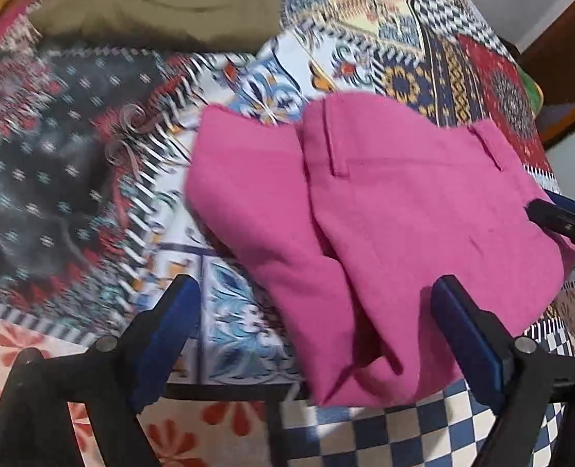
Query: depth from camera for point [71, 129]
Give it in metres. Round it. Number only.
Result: 0.16
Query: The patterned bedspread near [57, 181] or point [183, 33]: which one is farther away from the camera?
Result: point [183, 33]
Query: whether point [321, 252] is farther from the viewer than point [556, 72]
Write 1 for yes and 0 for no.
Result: 0
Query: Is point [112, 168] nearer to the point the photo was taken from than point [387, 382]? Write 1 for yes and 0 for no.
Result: 0
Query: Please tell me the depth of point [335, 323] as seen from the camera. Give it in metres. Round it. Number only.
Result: 0.12
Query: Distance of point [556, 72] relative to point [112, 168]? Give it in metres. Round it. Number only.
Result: 2.32
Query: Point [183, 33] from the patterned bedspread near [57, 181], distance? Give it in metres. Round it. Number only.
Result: 0.16
